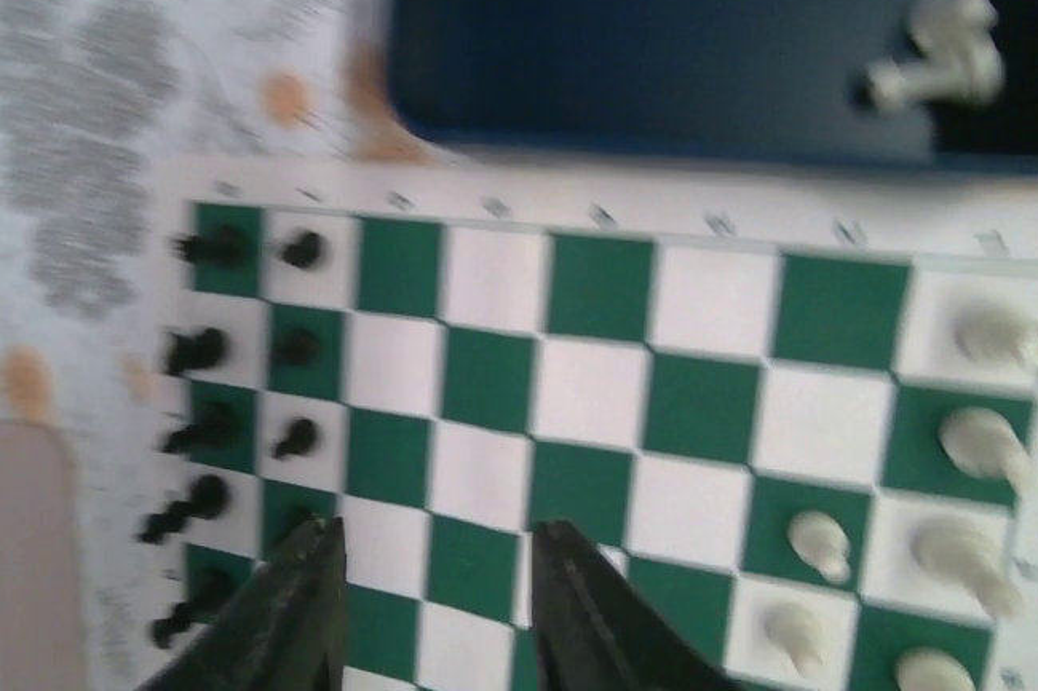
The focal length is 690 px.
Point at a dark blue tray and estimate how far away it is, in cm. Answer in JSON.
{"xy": [668, 40], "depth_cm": 22.3}
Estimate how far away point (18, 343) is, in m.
0.323
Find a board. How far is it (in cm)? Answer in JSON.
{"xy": [639, 355], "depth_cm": 23.7}
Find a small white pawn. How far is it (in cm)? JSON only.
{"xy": [978, 439], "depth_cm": 20.5}
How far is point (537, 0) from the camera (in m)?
0.234
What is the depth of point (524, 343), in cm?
24.9
